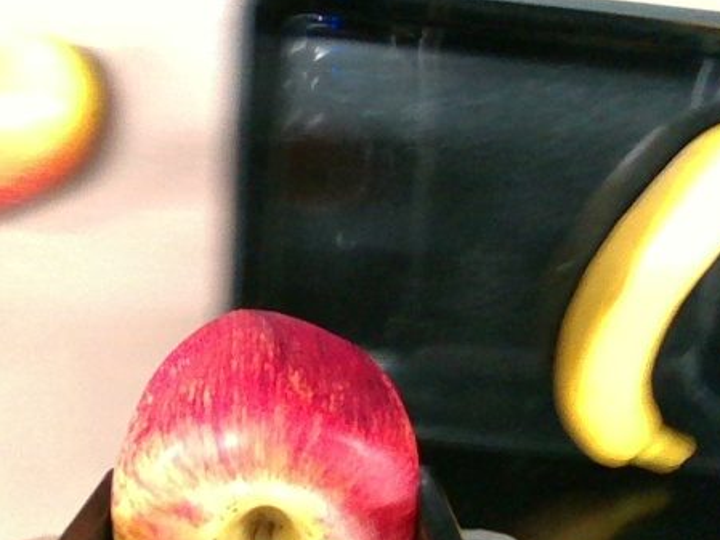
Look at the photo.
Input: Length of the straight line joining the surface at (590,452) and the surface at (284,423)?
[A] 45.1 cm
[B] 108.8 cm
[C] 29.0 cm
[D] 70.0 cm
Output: C
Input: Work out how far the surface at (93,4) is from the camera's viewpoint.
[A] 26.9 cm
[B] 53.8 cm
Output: A
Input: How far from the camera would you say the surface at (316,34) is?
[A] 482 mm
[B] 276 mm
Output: B
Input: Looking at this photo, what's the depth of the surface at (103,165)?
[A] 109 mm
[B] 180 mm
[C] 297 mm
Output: C
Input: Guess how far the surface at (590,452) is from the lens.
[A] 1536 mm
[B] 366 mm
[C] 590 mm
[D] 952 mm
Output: B
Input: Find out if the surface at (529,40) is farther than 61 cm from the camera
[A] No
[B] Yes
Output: A
